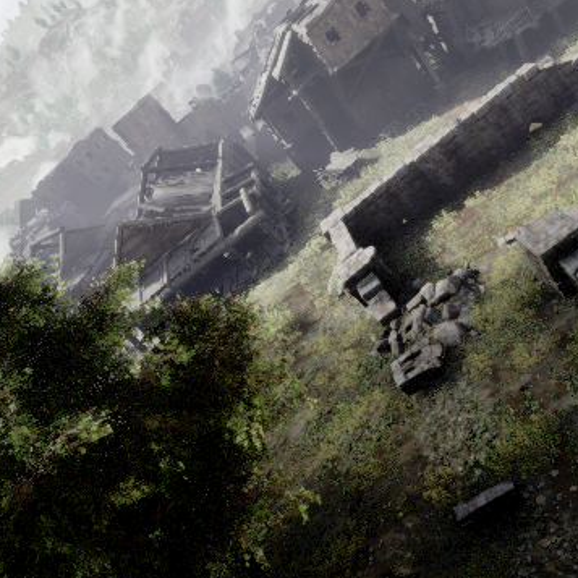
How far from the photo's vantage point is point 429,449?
12.4 meters

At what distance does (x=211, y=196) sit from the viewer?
34998 mm

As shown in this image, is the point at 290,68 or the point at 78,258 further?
the point at 78,258

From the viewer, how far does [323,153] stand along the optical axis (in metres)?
41.6

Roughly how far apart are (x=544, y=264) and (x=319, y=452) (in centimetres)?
815

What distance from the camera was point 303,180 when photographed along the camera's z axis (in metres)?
40.8

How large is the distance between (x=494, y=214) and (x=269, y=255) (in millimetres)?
14133

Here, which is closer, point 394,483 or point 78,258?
point 394,483

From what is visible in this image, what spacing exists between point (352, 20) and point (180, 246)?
17.2 meters

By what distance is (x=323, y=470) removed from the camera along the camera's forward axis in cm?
1468

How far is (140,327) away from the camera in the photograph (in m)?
34.3

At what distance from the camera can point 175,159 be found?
43.5m

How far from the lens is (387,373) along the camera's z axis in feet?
52.6

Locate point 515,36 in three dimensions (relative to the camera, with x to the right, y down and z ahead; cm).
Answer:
(1241, -1378, 2787)

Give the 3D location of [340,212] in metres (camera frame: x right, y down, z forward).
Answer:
(2.35, -3.38, 23.03)

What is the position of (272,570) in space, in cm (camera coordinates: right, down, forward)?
(-39, 719, 1307)

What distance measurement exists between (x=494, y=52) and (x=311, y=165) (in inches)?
603

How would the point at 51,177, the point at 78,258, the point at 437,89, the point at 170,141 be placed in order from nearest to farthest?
the point at 437,89
the point at 78,258
the point at 170,141
the point at 51,177

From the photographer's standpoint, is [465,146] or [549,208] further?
[465,146]

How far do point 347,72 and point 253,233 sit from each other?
500 inches

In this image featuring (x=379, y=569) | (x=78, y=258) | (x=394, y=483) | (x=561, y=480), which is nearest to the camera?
(x=561, y=480)

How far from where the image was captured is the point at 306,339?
828 inches

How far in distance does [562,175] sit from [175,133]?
5145 cm
